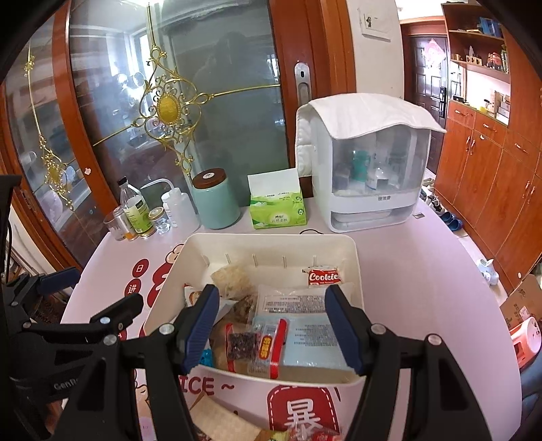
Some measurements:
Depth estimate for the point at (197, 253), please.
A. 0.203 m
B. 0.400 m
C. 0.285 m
B.
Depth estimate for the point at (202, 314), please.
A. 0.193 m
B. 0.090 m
B.
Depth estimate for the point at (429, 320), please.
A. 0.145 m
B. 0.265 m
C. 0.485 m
B.
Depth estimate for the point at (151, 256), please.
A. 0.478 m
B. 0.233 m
A.
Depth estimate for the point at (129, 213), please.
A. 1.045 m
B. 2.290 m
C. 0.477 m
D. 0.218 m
C.
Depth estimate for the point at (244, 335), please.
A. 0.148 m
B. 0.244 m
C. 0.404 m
B.
